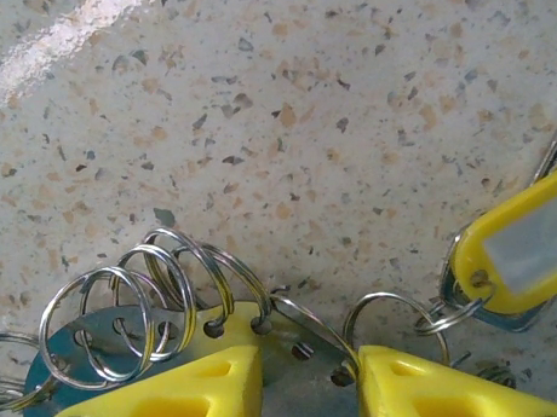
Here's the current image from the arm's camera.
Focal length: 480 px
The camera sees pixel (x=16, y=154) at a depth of 9.8 cm.
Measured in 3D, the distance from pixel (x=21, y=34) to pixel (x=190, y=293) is 6.1 cm.
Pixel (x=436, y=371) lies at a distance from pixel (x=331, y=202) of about 3.7 cm.
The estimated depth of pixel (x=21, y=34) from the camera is 9.2 cm.
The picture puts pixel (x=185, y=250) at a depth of 10.0 cm.
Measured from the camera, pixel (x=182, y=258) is 10.1 cm away.
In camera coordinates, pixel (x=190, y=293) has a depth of 10.1 cm.
